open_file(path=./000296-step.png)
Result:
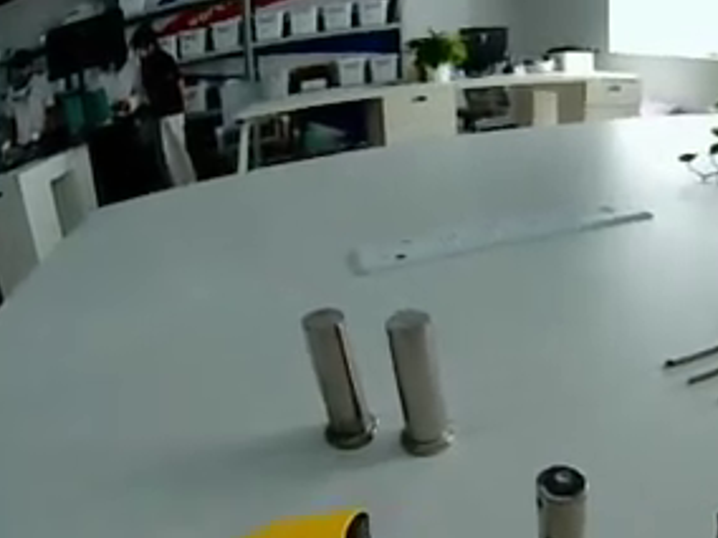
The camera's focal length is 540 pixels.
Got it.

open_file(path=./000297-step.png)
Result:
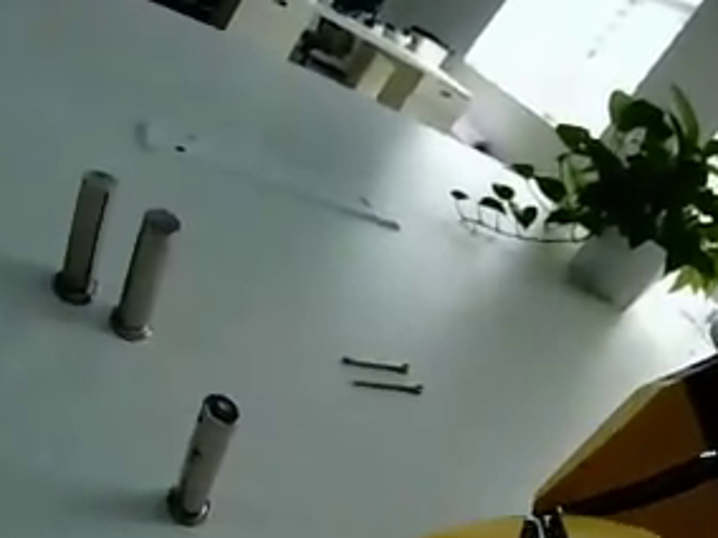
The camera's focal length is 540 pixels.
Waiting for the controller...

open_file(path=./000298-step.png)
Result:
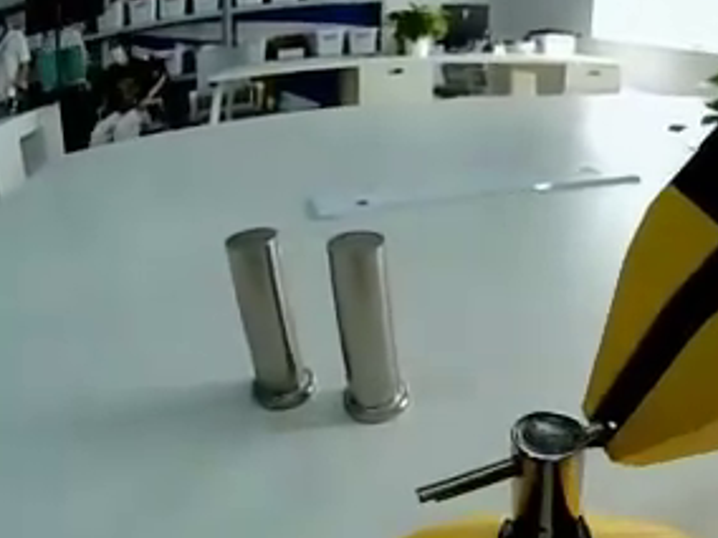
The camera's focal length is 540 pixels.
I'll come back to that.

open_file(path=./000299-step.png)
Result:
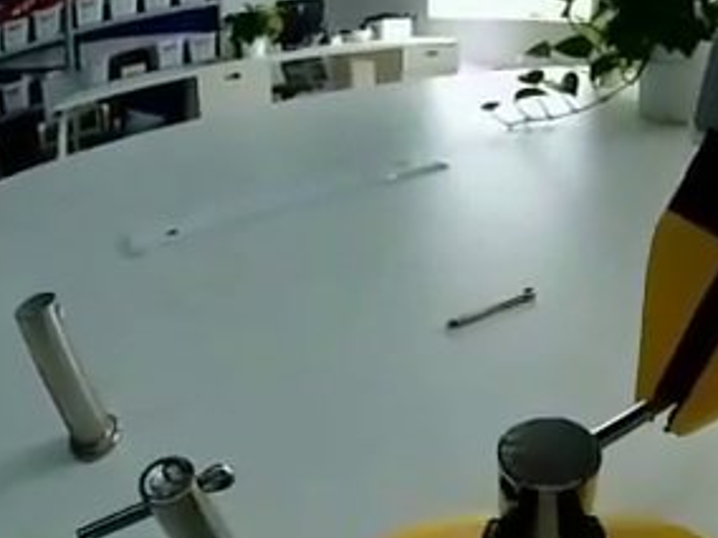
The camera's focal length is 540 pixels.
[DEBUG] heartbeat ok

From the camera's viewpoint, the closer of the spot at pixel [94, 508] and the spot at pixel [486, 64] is the spot at pixel [94, 508].
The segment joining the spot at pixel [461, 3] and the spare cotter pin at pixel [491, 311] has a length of 162.3in.
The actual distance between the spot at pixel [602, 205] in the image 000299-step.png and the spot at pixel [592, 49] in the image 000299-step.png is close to 14.3in.
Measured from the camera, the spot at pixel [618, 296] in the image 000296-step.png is 13.2in away.
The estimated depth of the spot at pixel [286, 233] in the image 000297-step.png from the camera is 17.4in.
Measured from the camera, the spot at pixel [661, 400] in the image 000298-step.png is 2.9in away.
